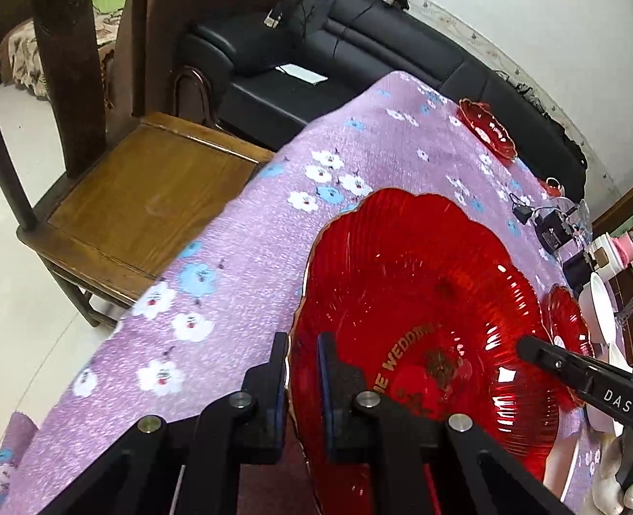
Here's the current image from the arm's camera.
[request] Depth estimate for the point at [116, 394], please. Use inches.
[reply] 4.0 in.
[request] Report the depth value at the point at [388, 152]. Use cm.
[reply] 28.4 cm.
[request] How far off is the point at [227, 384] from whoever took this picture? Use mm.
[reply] 123 mm.
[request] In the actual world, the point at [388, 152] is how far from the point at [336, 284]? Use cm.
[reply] 18.6 cm.
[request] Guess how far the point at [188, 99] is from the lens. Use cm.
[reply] 102.6 cm.
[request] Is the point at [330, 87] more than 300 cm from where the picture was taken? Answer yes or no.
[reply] No.
